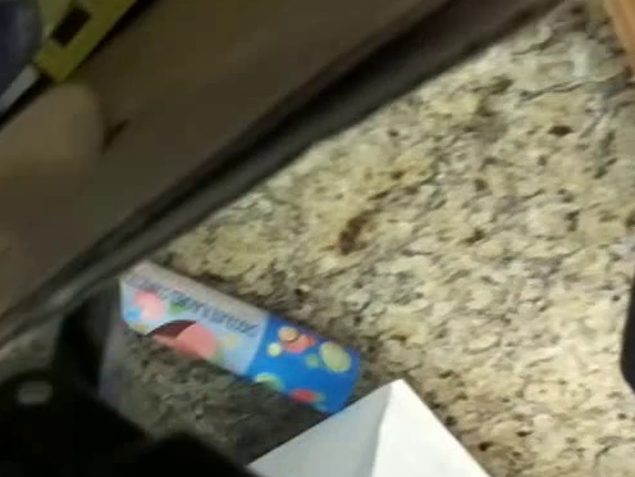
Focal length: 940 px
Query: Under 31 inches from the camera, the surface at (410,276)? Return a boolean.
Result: true
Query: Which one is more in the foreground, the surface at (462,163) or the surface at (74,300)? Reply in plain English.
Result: Closer: the surface at (74,300)
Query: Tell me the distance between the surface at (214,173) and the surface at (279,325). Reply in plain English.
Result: roughly 13.9 inches
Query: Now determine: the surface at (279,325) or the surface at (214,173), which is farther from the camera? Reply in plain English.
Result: My answer is the surface at (279,325).
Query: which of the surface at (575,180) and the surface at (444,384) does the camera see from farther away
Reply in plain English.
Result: The surface at (444,384), I'd say.
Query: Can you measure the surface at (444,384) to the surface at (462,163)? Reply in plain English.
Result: I get 5.4 inches.
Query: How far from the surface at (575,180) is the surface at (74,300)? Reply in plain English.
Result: The distance is about 12.7 inches.
